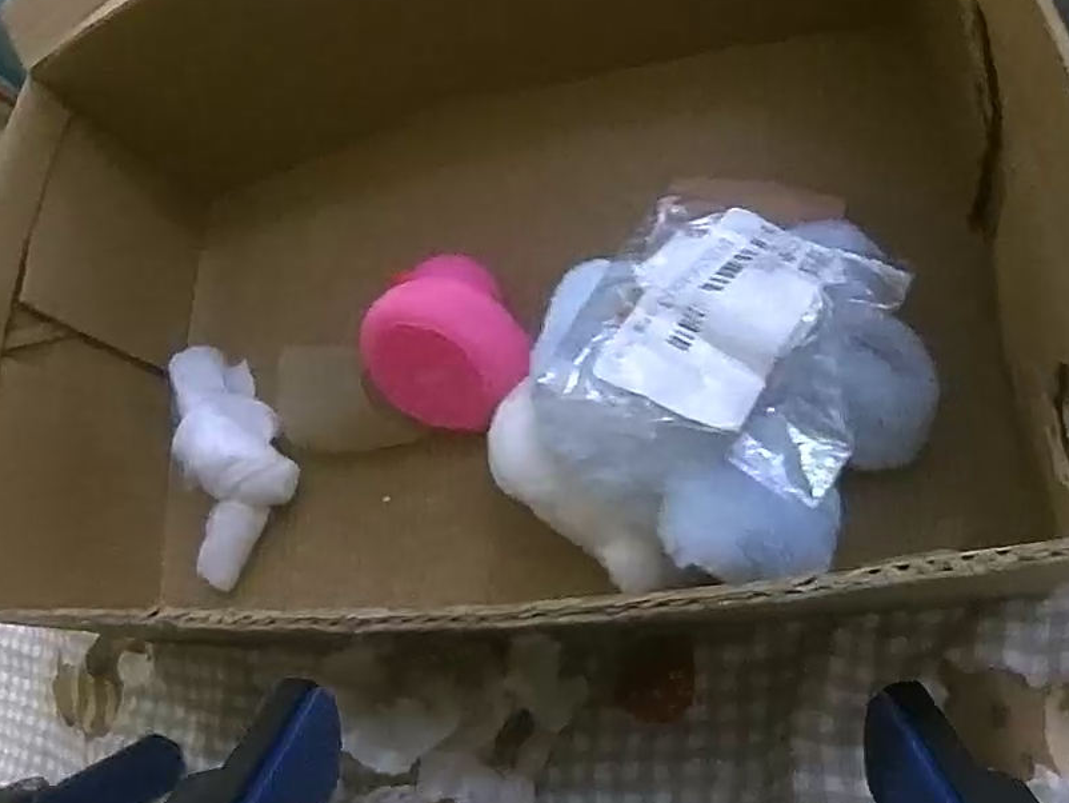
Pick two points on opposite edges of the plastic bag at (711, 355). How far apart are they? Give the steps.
Real size: about 6.0 cm
Endpoints: (578, 308), (845, 402)
Size in pixels = sqrt((845 - 578)^2 + (402 - 308)^2) = 283 px
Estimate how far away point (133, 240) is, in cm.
25.8
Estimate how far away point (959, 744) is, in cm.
9.4
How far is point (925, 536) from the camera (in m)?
0.18
